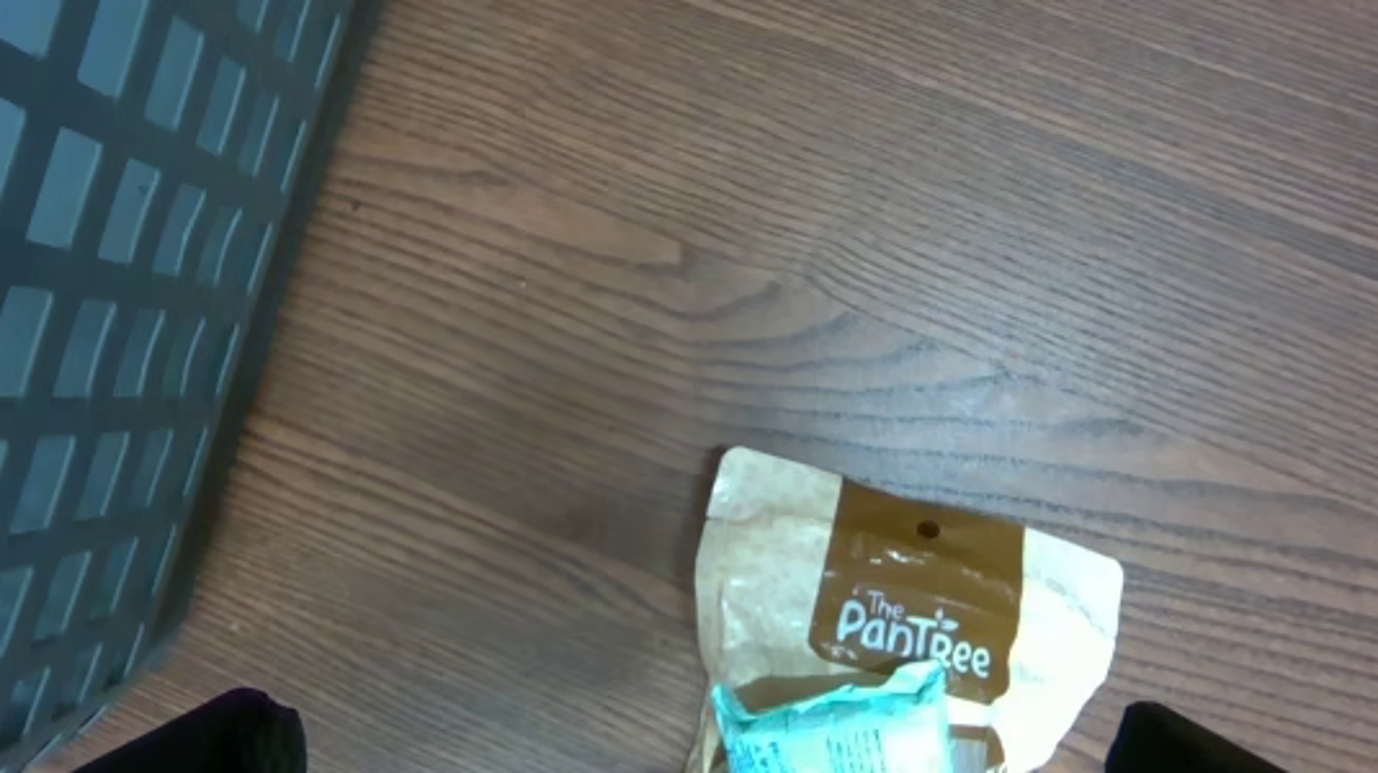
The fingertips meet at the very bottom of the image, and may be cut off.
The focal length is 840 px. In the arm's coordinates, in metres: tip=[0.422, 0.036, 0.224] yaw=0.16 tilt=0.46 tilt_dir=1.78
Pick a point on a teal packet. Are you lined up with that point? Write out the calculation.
Teal packet: pixel (840, 766)
Going straight down, the gripper lands at: (705, 541)
Error right in the image ≈ 0.045 m
Error up in the image ≈ -0.069 m
Image right, in the arm's axes = (cos(yaw), sin(yaw)) = (cos(0.16), sin(0.16)) = (0.987, 0.159)
Image up, in the arm's axes = (-sin(yaw), cos(yaw)) = (-0.159, 0.987)
Move = error right × image right + error up × image up = 0.045 × (0.987, 0.159) + (-0.069) × (-0.159, 0.987) = (0.055, -0.061) m
Goal = tip + move = (0.422, 0.036) + (0.055, -0.061) = (0.477, -0.025) m
Length of the move = √(0.055² + (-0.061)²) = 0.082 m
Lined up (within 0.02 m)? 0.082 ≥ 0.02, so no
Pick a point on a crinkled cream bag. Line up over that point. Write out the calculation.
Crinkled cream bag: pixel (858, 581)
Going straight down, the gripper lands at: (705, 541)
Error right in the image ≈ 0.053 m
Error up in the image ≈ -0.013 m
Image right, in the arm's axes = (cos(yaw), sin(yaw)) = (cos(0.16), sin(0.16)) = (0.987, 0.159)
Image up, in the arm's axes = (-sin(yaw), cos(yaw)) = (-0.159, 0.987)
Move = error right × image right + error up × image up = 0.053 × (0.987, 0.159) + (-0.013) × (-0.159, 0.987) = (0.054, -0.004) m
Goal = tip + move = (0.422, 0.036) + (0.054, -0.004) = (0.476, 0.032) m
Length of the move = √(0.054² + (-0.004)²) = 0.054 m
Already lined up (within 0.02 m)? 0.054 ≥ 0.02, so no
